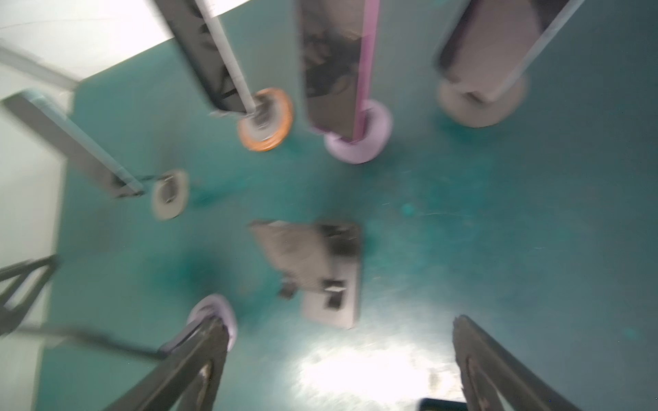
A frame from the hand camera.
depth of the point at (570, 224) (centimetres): 22
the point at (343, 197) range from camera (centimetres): 30
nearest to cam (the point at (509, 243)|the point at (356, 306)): point at (509, 243)
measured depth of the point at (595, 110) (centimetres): 23
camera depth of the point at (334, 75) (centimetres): 21
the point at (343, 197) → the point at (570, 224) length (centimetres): 23
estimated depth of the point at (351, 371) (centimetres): 27
